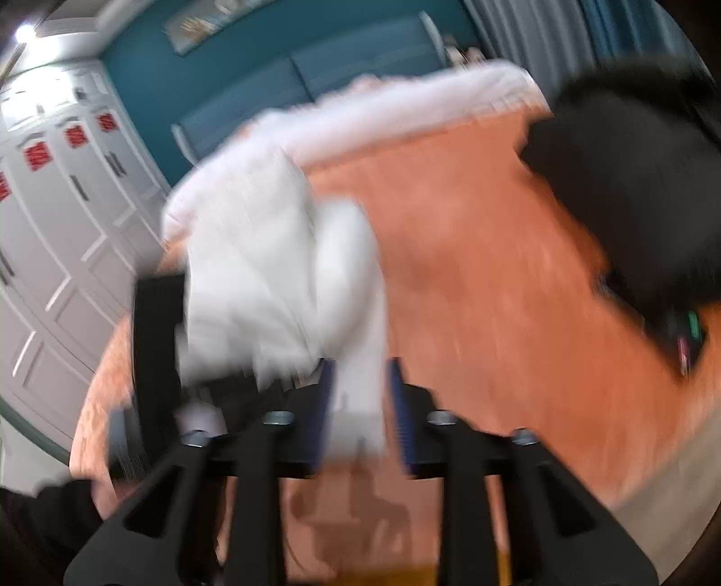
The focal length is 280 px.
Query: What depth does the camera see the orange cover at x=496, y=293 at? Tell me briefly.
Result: About 0.266 meters.
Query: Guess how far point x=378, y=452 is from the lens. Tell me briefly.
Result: About 0.202 meters from the camera.
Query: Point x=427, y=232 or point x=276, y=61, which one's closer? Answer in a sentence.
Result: That's point x=427, y=232.
